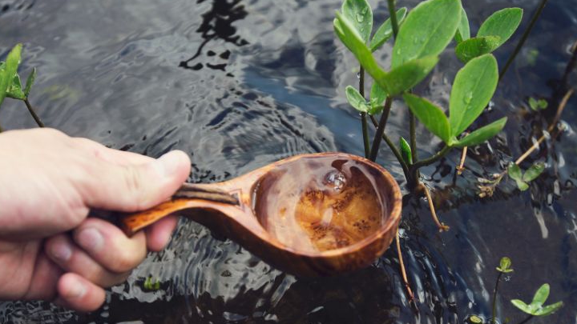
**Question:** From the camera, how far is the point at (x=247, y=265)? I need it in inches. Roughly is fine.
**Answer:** About 15 in

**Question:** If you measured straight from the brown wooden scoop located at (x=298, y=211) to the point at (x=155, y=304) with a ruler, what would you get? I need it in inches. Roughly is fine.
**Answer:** About 4 in

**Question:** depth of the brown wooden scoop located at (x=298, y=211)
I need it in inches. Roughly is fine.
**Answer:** About 15 in

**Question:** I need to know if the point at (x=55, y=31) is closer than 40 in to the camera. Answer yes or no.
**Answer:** Yes

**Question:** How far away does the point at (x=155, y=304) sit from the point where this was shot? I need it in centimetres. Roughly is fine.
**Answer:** About 37 cm

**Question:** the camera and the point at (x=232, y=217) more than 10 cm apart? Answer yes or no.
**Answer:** Yes

